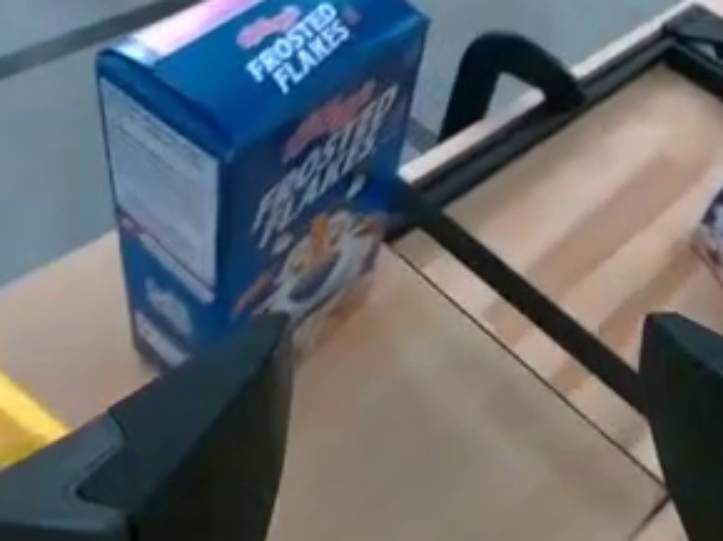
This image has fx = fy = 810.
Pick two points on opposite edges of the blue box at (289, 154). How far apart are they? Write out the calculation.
Actual size: about 8.0 cm
Edges: (110, 181), (404, 137)
Size in pixels = sqrt((404 - 110)^2 + (181 - 137)^2) = 297 px
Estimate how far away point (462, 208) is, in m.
0.54
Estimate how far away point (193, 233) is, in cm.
18.7
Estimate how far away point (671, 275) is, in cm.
52.9
